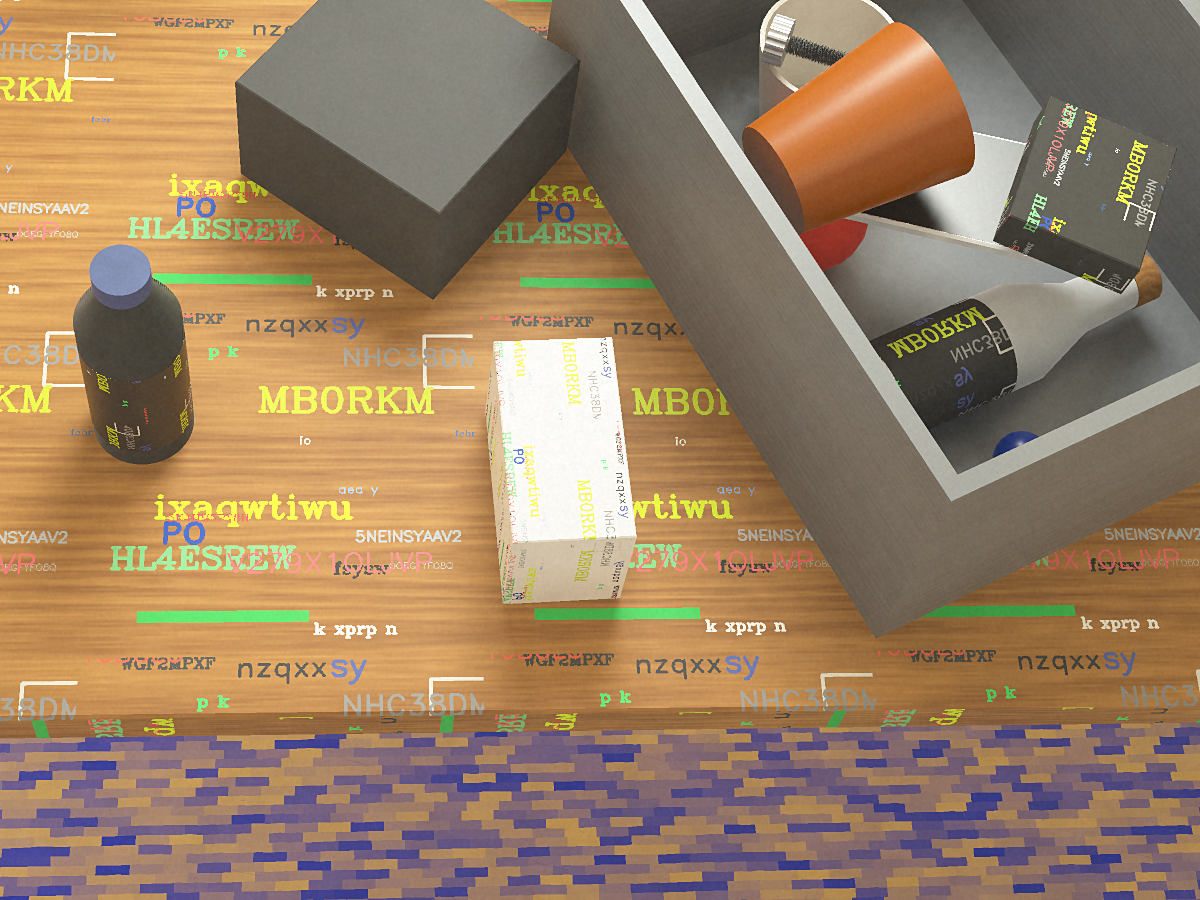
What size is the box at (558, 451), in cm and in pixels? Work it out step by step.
Actual size ≈ 14.1 cm
Edges: (548, 340), (572, 600)
Apparent size = √((572 - 548)² + (600 - 340)²) = 261 px
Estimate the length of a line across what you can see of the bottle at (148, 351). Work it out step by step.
Actual size ≈ 5.5 cm
Edges: (80, 364), (185, 344)
Apparent size = √((185 - 80)² + (364 - 344)²) = 107 px
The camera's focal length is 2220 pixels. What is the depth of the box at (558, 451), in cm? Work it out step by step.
Distance from the camera = focal length · actual size / apparent size = 2220 · 14.1 / 261 = 119.9 cm
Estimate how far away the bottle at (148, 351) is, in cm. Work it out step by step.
Distance from the camera = focal length · actual size / apparent size = 2220 · 5.5 / 107 = 114.1 cm
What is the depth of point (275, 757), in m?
2.04
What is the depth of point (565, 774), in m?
2.06
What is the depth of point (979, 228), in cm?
122.8
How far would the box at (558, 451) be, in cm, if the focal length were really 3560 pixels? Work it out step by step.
Distance from the camera = focal length · actual size / apparent size = 3560 · 14.1 / 261 = 192.3 cm
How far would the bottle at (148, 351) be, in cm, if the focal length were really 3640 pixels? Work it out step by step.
Distance from the camera = focal length · actual size / apparent size = 3640 · 5.5 / 107 = 187.1 cm
